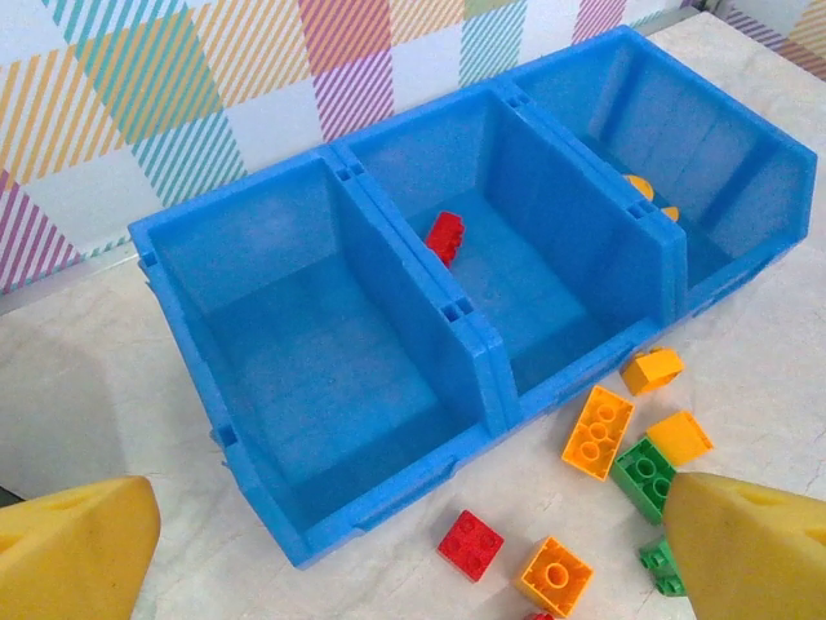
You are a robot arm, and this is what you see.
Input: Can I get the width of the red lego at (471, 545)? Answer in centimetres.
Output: 3.1
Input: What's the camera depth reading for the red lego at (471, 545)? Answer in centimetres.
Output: 32.4
